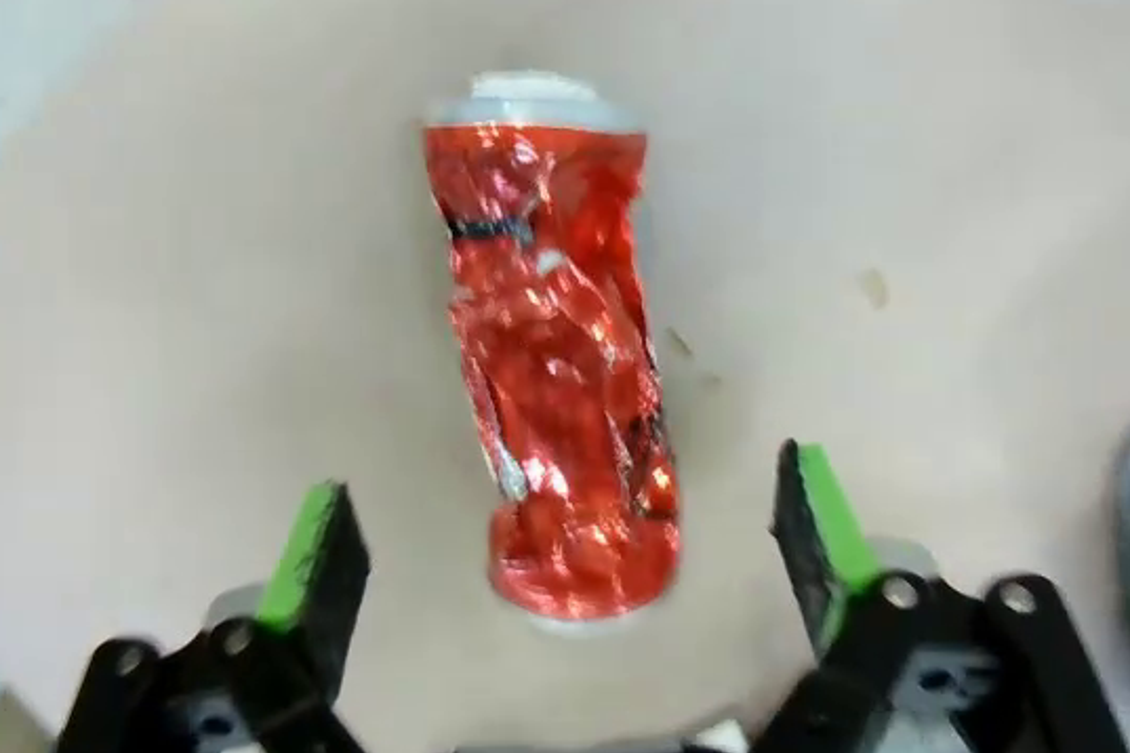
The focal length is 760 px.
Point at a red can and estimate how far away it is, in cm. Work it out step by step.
Position in the image: (550, 360)
Endpoints: (528, 76), (580, 618)
Size in the image = √((580 − 528)² + (618 − 76)²) = 544 px
Physical size ≈ 12.8 cm
Distance = focal length × physical size ÷ size in the image = 760 × 12.8 ÷ 544 = 17.9 cm
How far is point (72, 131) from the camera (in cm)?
20.0
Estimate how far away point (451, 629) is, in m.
0.23
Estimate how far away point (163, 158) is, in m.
0.20
